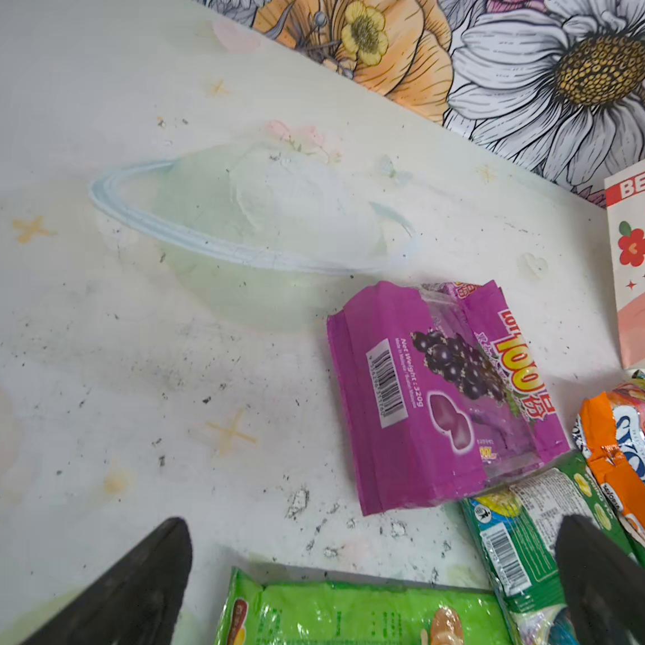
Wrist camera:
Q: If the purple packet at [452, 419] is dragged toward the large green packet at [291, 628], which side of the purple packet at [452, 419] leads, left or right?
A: left
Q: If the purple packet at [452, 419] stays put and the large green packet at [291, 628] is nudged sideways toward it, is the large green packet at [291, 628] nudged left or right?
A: right
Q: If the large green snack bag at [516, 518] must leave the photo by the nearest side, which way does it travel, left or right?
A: right
